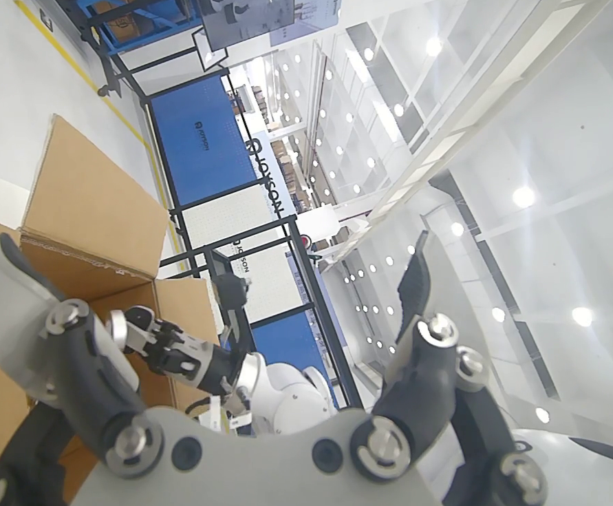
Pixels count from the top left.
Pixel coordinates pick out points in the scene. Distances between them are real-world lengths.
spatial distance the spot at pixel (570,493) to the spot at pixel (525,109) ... 541.6 cm
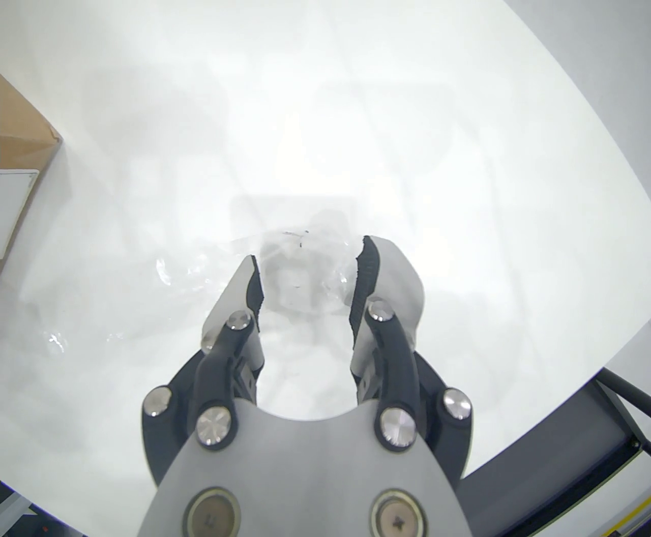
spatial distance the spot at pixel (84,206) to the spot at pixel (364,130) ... 15.6 cm
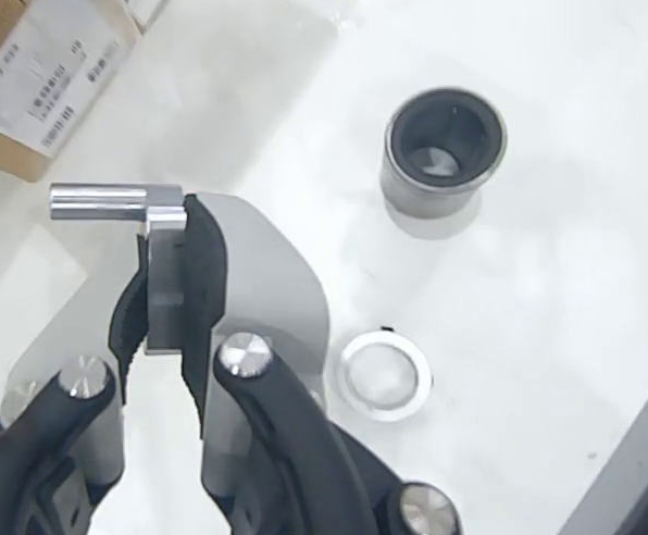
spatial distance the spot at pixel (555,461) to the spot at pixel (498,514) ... 4.1 cm
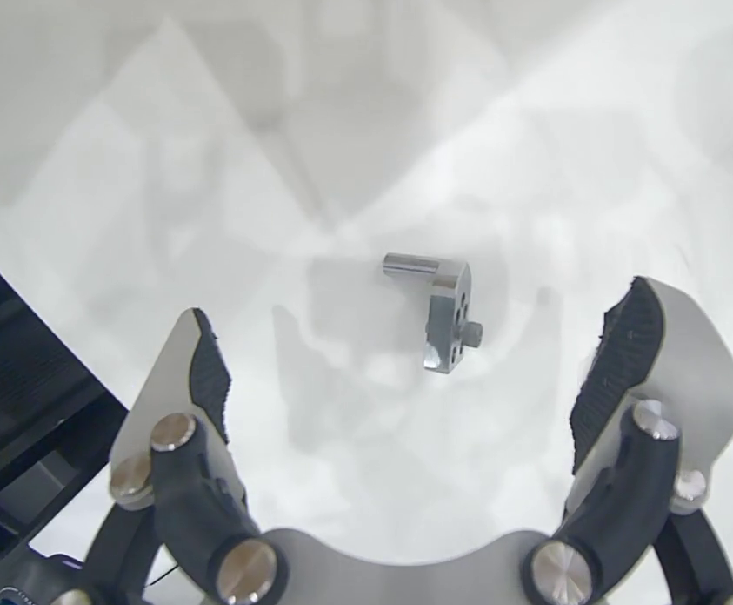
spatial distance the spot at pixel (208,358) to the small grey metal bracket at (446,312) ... 8.0 cm
